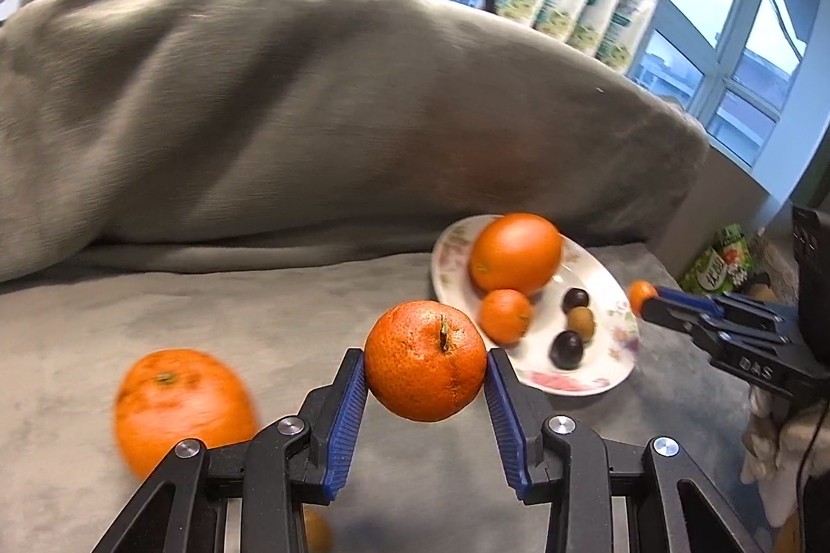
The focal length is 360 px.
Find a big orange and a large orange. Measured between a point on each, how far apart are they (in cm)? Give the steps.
Big orange: at (518, 251), depth ~ 24.2 cm
Large orange: at (425, 350), depth ~ 10.3 cm
Difference in the image plane ~ 7.4 cm
Depth difference = 24.2 - 10.3 = 13.9 cm
Straight-line distance = sqrt(difference in the image plane**2 + depth difference**2) = sqrt(7.4**2 + 13.9**2) = 15.7 cm
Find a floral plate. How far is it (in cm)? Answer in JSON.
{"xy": [608, 361], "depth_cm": 23.6}
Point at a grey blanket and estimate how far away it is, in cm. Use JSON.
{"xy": [264, 107], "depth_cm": 17.4}
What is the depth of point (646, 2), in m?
0.343
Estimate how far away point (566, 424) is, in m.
0.076
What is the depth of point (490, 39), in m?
0.190
